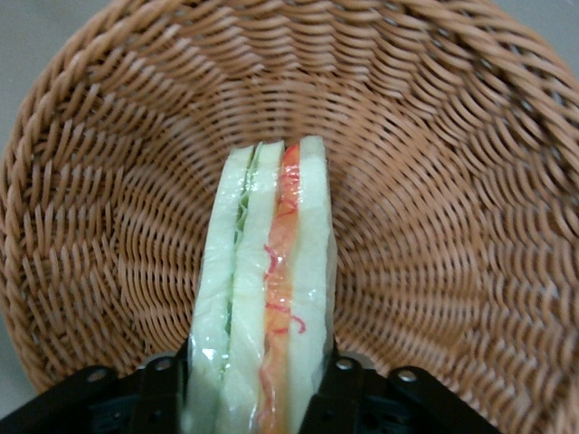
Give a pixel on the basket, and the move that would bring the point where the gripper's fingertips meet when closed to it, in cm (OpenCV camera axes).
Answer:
(453, 181), offset (9.6, -7.3, 1.7)

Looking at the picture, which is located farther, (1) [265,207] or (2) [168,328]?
(2) [168,328]

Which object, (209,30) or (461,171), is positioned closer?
(209,30)

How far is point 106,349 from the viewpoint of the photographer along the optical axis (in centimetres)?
21.2

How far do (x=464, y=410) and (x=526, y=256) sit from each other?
4.20 inches

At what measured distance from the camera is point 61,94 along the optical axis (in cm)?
15.3

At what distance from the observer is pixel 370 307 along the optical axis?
0.200 m

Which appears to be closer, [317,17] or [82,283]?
[317,17]

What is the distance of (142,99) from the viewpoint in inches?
6.89

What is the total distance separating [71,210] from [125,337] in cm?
8.7

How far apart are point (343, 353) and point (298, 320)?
1.02 inches

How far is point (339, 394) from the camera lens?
9.5 cm

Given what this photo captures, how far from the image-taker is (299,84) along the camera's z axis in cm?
17.9

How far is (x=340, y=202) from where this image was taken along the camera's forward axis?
0.188 meters

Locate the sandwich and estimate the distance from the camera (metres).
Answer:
[261, 298], 0.121 metres

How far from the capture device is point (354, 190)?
0.185m

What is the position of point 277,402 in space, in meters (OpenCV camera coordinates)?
(-0.005, 0.056, 0.108)

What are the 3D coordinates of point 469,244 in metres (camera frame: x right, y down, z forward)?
(0.094, 0.012, 0.185)

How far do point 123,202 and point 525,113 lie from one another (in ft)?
0.675
